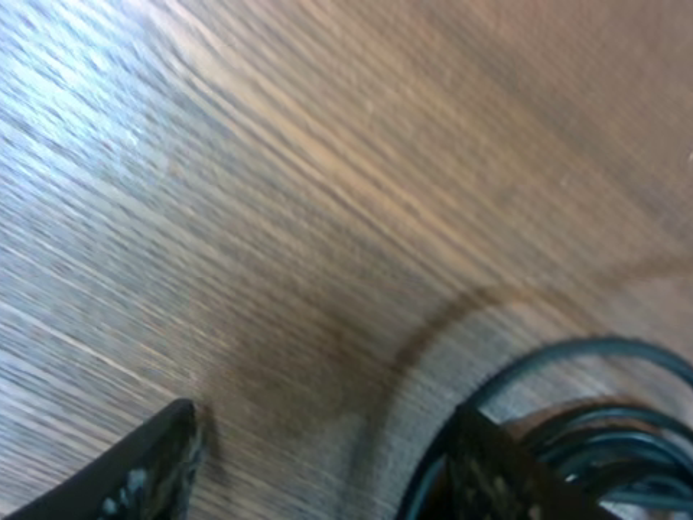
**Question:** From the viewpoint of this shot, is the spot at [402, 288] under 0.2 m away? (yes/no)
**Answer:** yes

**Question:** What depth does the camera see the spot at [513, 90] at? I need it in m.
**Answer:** about 0.118 m

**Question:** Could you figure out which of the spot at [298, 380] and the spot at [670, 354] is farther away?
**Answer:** the spot at [670, 354]

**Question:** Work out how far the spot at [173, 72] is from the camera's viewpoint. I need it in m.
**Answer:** about 0.099 m

